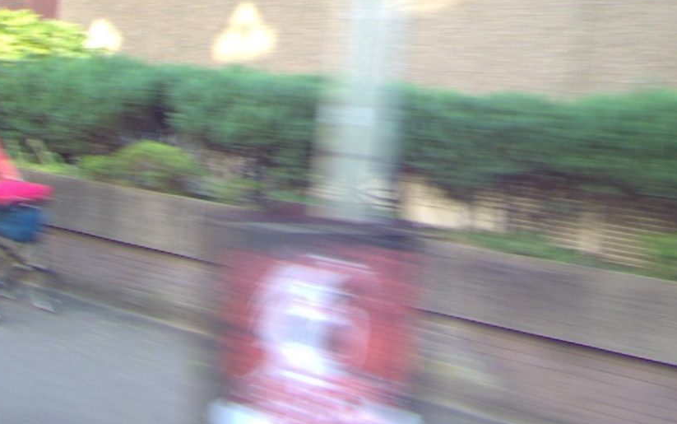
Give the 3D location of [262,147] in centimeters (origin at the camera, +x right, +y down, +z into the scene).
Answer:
(-53, -43, 569)

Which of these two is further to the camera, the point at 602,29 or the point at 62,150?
the point at 62,150

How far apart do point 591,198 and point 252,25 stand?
217 inches

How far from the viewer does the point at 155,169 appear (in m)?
6.12

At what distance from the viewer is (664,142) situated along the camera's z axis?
4127mm

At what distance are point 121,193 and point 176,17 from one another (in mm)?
4364

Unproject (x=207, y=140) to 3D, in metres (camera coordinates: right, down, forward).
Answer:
(-0.96, -0.52, 6.06)

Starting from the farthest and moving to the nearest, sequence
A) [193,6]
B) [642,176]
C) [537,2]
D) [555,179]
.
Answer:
[193,6] > [537,2] > [555,179] > [642,176]

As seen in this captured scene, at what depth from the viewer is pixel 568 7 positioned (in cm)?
631

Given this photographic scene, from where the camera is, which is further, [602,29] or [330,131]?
[602,29]

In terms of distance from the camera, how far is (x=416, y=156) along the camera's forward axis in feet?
16.5

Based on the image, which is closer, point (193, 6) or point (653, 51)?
point (653, 51)

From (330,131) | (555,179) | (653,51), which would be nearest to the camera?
(555,179)

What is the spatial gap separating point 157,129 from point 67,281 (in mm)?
1388

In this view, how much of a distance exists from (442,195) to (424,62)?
273 cm

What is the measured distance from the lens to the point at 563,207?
459 centimetres

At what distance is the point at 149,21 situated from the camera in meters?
10.5

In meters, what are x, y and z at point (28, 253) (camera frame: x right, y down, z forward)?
(-2.23, 0.28, 5.99)

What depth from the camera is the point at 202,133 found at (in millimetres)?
6025

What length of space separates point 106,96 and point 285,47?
2527 mm

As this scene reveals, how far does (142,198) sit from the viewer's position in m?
6.15

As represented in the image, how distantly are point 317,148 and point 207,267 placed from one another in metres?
1.16

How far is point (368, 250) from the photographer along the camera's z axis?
240cm
